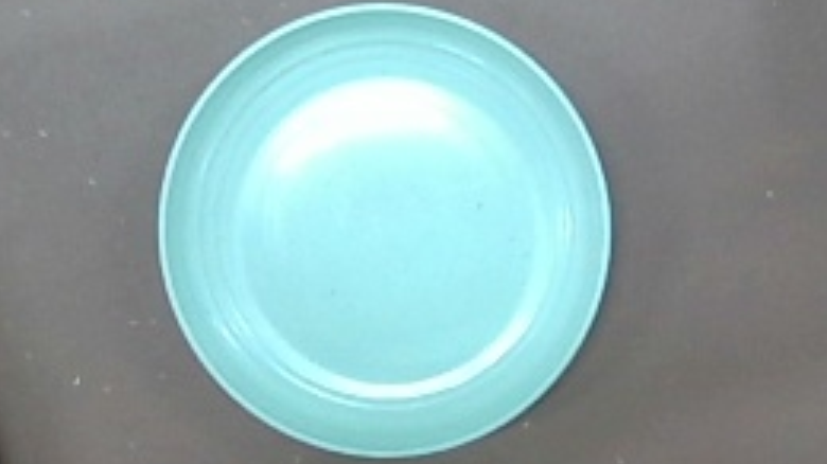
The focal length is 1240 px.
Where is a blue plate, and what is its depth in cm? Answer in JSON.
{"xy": [386, 195], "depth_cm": 55.7}
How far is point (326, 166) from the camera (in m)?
0.554
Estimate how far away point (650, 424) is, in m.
0.584
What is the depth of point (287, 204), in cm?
55.7
